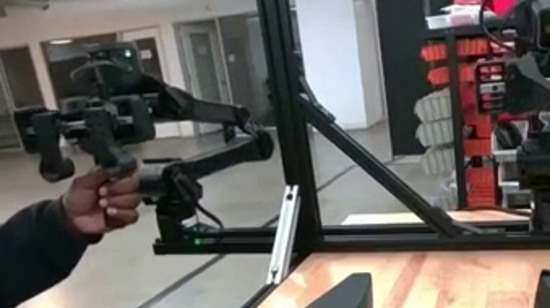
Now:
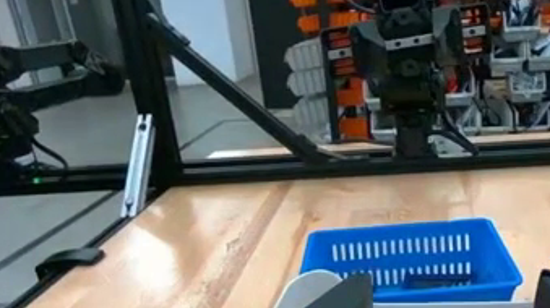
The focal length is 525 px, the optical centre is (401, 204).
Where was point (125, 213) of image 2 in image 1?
[271, 280]
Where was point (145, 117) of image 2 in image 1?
[292, 188]
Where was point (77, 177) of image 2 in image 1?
[230, 239]
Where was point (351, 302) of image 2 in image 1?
on the gripper
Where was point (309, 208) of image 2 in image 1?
[444, 286]
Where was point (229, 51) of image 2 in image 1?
[361, 103]
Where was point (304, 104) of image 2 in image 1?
[431, 154]
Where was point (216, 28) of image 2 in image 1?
[350, 81]
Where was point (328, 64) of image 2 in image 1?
[457, 114]
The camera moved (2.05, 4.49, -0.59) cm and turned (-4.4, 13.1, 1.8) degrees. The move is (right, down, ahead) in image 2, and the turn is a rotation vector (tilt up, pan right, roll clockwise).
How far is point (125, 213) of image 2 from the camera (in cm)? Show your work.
In image 1: (271, 280)
Lens distortion: small
With the camera's turn undone = (271, 280) rotated by (4.4, -13.1, -1.8) degrees = (137, 250)
Shift in y = 250 - 213 = 37 px
Pixels from centre = 250 - 204 = 46 px
Depth = (focal length · move down - pixels from centre · move ahead) / shift = (525 · 4.49 - 46 · (-0.59)) / 37 = (2357.25 - (-27.14)) / 37 = 2384.39 / 37 = 64.4 cm
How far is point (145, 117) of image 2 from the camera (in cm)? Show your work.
In image 1: (292, 188)
Lens distortion: small
With the camera's turn undone = (292, 188) rotated by (4.4, -13.1, -1.8) degrees = (156, 150)
Shift in y = 150 - 117 = 33 px
Pixels from centre = 150 - 204 = -54 px
Depth = (focal length · move down - pixels from centre · move ahead) / shift = (525 · 4.49 - (-54) · (-0.59)) / 33 = (2357.25 - 31.86) / 33 = 2325.39 / 33 = 70.5 cm
